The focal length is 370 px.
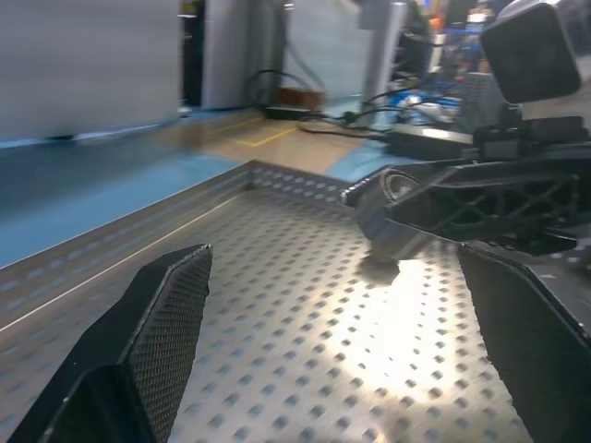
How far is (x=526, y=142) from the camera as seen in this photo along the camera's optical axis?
18.4 centimetres

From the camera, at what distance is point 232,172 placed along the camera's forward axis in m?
0.441

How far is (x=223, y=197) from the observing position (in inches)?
16.93

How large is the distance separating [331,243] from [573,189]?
0.785ft

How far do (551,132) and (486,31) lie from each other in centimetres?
6.1

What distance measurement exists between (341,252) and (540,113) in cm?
20.8

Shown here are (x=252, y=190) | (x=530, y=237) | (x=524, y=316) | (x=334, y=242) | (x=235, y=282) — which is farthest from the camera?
(x=252, y=190)

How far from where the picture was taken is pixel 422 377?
221 mm

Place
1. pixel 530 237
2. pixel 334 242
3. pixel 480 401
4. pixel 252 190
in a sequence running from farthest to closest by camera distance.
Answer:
1. pixel 252 190
2. pixel 334 242
3. pixel 480 401
4. pixel 530 237

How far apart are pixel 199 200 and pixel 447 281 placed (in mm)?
259

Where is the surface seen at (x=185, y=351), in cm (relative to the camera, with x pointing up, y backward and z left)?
(-2.9, -8.1, 2.5)

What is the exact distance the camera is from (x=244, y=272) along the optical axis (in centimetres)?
30.9

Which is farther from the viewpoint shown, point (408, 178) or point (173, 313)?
point (408, 178)

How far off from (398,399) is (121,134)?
646 mm

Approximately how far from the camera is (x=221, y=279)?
0.977 feet

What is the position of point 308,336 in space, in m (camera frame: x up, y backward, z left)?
(-0.078, -0.247, -0.008)

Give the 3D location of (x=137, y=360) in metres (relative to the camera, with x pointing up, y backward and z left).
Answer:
(-0.023, -0.060, 0.027)

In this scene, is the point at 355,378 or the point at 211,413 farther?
the point at 355,378

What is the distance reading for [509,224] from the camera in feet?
0.473

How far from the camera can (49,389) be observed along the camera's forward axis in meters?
0.054

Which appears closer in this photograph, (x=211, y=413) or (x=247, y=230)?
(x=211, y=413)

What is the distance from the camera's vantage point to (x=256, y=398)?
0.199m
